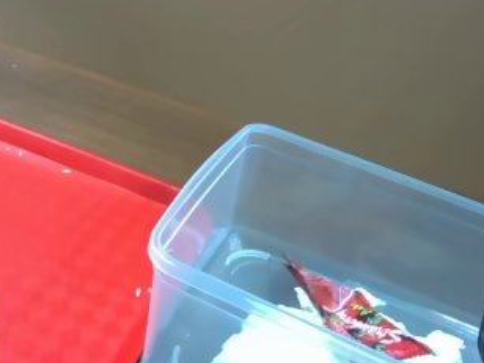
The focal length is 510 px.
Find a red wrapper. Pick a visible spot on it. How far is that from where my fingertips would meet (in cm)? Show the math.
Where the fingertips would meet: pixel (234, 312), depth ~ 9.5 cm
Red wrapper: pixel (354, 318), depth ~ 31.2 cm
Ahead = object depth - fingertip depth = 31.2 - 9.5 = 21.7 cm
Right of the fingertips ~ 7.3 cm
Down from the fingertips ~ 8.3 cm
Total distance = sqrt(ahead**2 + right**2 + down**2) = sqrt(21.7**2 + 7.3**2 + 8.3**2) = 24.4 cm
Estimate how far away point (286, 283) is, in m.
0.38
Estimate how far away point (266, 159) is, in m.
0.38
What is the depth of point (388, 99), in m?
0.58
